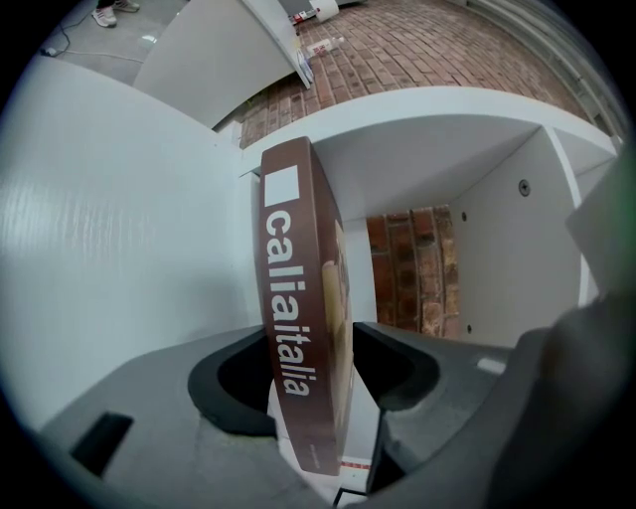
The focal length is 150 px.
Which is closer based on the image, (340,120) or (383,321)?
(340,120)

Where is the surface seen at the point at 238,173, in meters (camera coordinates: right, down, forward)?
(-0.065, -0.063, 0.106)

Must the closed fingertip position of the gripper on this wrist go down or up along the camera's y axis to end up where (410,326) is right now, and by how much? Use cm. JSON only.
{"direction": "down", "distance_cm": 13.5}

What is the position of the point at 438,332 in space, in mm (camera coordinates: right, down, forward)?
(302, 205, 289)

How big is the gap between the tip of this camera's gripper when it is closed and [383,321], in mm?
305

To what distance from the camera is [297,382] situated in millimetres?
63

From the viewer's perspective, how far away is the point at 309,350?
6.2cm

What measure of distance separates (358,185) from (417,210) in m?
0.26

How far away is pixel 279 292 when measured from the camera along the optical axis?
0.220ft

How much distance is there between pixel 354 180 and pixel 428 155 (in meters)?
0.07

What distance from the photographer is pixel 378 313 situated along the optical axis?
13.64 inches

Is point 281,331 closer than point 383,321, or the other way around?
point 281,331

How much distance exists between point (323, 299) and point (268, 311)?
2.8 cm

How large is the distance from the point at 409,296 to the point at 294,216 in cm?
36.5

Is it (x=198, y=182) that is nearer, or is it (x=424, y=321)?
(x=198, y=182)

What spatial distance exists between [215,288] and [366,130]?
0.13m

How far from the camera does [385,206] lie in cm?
22.5

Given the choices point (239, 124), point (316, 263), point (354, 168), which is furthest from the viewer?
point (239, 124)

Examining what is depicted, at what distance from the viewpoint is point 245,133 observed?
55.2 cm

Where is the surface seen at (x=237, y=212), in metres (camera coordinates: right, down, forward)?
(-0.060, -0.029, 0.102)

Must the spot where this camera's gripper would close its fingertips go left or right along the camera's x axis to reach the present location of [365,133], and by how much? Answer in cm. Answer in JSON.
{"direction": "right", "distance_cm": 2.1}

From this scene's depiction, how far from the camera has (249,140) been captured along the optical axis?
21.14 inches

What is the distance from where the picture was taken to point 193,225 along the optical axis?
0.234ft

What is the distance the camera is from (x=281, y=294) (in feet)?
0.22

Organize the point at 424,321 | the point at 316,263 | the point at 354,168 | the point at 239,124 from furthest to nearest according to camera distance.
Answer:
the point at 239,124 > the point at 424,321 > the point at 354,168 > the point at 316,263

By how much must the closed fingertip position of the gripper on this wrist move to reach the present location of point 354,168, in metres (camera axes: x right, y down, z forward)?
(0.022, -0.123, 0.005)
